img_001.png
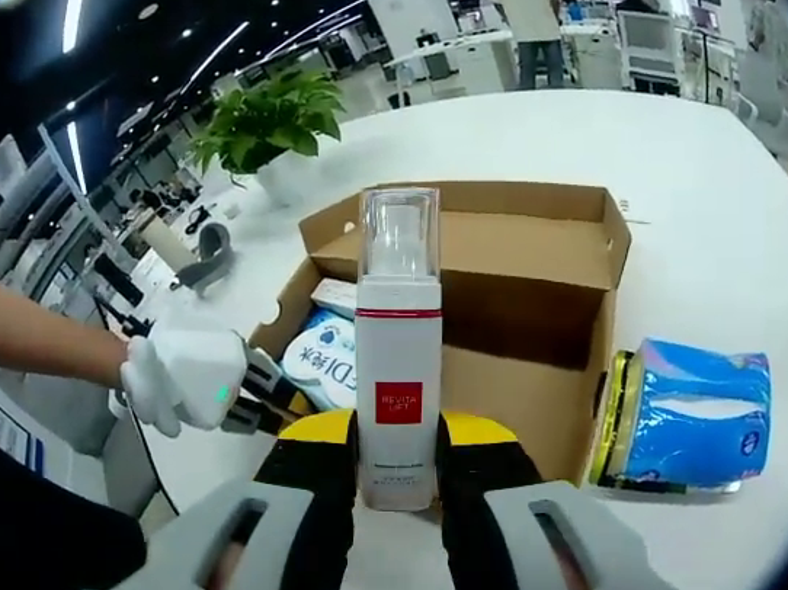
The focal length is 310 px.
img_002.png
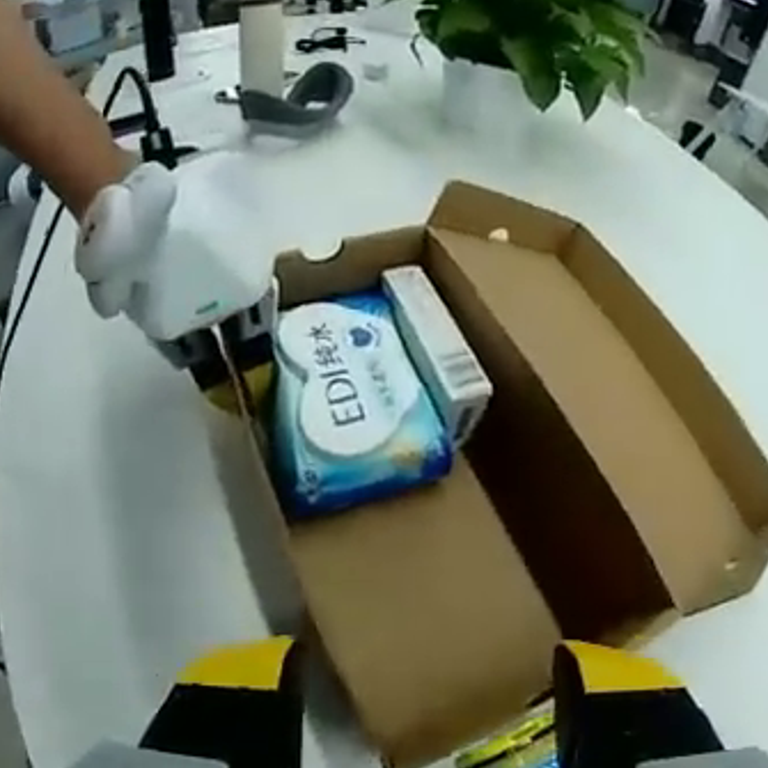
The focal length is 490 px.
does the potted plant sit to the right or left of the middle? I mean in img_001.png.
left

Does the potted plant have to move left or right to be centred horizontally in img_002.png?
left

